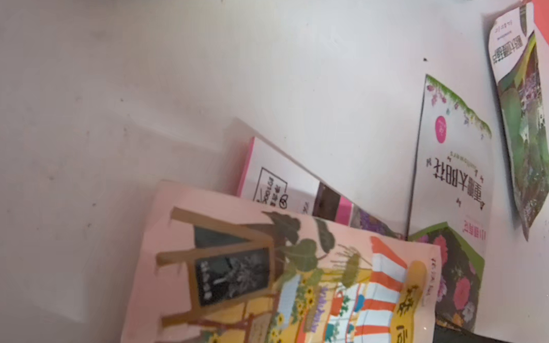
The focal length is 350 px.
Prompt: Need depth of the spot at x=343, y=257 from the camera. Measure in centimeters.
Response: 13.0

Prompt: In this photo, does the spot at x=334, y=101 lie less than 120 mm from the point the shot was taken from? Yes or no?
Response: No.

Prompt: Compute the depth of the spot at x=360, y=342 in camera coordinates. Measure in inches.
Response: 5.5

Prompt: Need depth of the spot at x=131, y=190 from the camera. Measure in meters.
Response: 0.101

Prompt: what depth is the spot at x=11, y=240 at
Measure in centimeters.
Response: 8.1

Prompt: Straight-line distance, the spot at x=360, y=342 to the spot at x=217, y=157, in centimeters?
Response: 9.0

